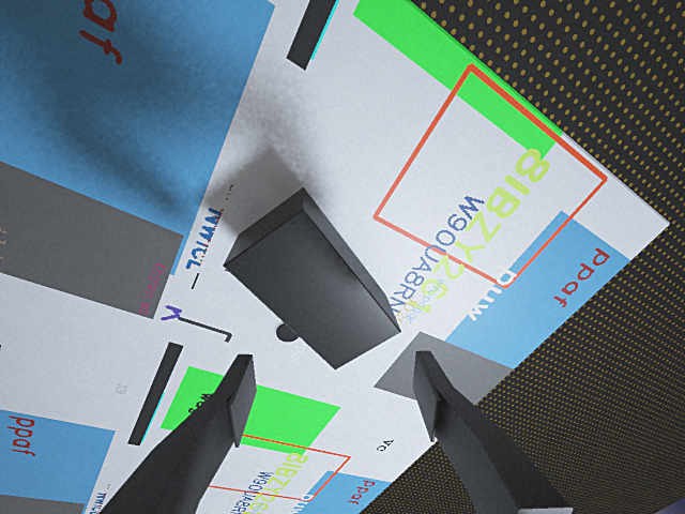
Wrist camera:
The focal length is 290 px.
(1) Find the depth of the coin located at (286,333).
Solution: Looks like 0.228 m.
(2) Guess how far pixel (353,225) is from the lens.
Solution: I'd say 0.194 m.
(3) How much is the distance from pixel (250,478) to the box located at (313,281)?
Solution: 0.290 m
